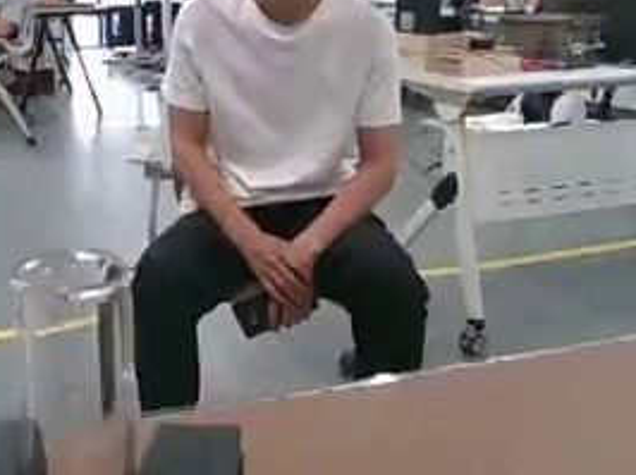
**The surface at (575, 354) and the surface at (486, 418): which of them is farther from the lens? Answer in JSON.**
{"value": "surface at (575, 354)"}

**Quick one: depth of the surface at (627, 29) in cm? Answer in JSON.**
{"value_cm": 269}

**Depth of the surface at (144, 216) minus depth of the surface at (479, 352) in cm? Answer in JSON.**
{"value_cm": 115}

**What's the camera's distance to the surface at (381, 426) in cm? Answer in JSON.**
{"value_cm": 69}

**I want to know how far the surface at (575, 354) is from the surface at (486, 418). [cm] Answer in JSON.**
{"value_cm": 15}

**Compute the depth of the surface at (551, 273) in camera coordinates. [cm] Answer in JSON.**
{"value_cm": 322}

